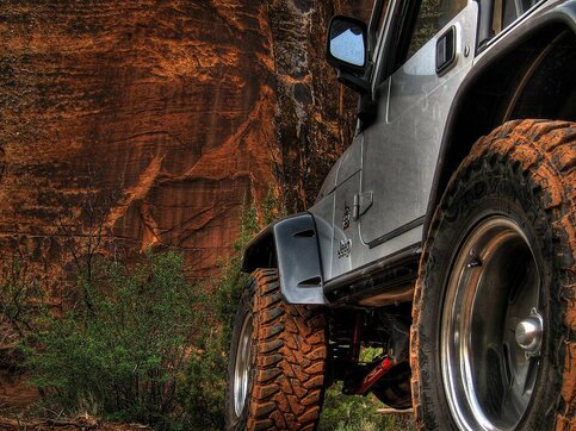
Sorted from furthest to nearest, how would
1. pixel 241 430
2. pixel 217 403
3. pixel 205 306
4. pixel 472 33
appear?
pixel 205 306
pixel 217 403
pixel 241 430
pixel 472 33

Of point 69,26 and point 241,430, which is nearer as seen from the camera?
point 241,430

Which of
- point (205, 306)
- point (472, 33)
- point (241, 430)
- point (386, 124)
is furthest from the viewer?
point (205, 306)

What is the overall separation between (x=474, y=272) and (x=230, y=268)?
573 centimetres

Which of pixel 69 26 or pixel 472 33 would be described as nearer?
pixel 472 33

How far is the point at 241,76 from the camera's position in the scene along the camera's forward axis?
40.6 ft

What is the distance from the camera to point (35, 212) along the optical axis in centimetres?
1152

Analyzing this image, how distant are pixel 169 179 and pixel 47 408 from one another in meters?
6.23

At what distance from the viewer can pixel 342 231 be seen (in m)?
4.19

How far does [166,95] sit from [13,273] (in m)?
3.75

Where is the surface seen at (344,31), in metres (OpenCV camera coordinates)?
(0.25, -0.82, 3.87)

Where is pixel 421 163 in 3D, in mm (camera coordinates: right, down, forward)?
(478, -186, 3133)

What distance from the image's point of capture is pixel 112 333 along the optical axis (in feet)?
20.7

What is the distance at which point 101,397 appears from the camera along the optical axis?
6.03 m

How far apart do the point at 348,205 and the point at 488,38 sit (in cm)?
141

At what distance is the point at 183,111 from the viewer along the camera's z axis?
12.1 metres

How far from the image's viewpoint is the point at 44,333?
6.55m

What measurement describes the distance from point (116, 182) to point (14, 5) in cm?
298

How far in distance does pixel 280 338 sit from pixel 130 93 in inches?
322

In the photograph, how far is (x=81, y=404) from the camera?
576cm

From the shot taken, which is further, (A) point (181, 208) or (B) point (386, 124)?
(A) point (181, 208)

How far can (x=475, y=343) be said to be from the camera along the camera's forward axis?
241cm

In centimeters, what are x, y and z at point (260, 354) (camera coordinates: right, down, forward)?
(-14, 72, 449)
